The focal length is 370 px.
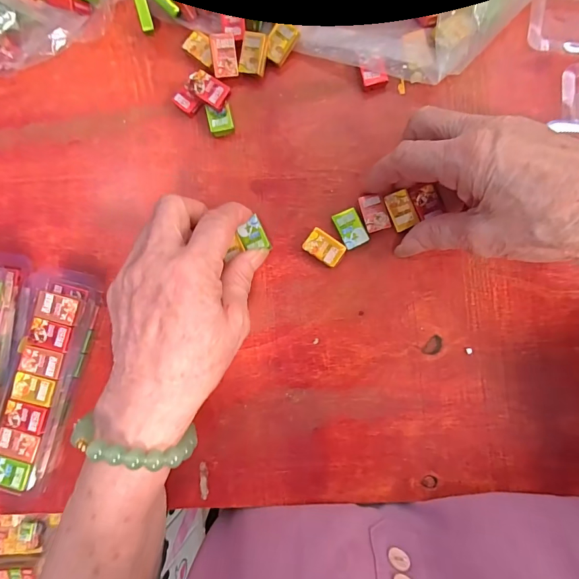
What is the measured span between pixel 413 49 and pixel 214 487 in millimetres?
324

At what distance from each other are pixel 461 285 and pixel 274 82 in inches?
7.56

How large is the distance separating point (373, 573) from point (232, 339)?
0.145 m

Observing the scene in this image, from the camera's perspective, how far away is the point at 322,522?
0.227 m

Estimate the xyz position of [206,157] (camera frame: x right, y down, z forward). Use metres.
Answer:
(-0.060, -0.095, 0.268)

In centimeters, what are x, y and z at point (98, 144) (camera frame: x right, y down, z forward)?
(-14.0, -10.6, 27.3)

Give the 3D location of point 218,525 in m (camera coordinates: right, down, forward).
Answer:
(-0.049, 0.164, 0.259)

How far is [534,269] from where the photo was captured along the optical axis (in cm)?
24.7

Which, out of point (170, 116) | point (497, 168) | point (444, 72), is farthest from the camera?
point (170, 116)

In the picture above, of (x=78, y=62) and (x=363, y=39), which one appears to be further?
(x=78, y=62)

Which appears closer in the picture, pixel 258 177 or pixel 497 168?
pixel 497 168

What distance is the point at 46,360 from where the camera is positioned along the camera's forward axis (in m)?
0.229

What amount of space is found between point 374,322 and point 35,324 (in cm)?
21.5

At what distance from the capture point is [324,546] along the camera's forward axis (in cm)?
21.0

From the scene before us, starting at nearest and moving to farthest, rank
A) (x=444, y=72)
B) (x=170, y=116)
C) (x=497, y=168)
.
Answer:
(x=497, y=168), (x=444, y=72), (x=170, y=116)

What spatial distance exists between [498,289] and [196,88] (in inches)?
9.60

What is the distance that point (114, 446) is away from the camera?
185 millimetres

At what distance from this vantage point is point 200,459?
25.4 cm

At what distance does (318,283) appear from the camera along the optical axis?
0.255 m

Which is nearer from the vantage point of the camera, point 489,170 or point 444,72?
point 489,170

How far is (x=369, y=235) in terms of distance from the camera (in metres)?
0.248

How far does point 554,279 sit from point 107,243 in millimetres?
307

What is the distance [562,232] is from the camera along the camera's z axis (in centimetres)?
17.0
